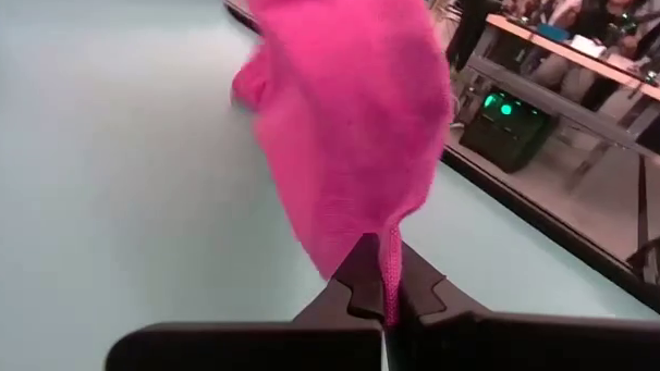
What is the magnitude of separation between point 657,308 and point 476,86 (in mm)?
2320

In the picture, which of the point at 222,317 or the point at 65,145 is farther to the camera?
the point at 65,145

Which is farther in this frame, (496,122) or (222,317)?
(496,122)

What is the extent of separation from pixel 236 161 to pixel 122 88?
157 millimetres

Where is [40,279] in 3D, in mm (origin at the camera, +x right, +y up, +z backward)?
(-161, -52, -199)

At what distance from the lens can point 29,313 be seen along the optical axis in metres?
0.183

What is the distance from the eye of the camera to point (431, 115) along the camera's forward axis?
118 mm

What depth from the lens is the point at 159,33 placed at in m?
0.505

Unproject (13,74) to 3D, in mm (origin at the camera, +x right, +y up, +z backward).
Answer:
(-295, 104, -337)

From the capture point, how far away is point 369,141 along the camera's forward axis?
0.124 m

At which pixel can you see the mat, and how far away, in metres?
(120, 188), 0.263 metres

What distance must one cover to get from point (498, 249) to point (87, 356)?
31.3cm

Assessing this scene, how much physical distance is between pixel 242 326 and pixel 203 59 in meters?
0.505

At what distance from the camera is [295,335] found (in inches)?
1.36

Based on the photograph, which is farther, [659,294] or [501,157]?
[501,157]

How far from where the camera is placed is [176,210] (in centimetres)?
26.0

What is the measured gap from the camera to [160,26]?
20.76 inches

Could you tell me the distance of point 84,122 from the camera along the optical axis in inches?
12.28
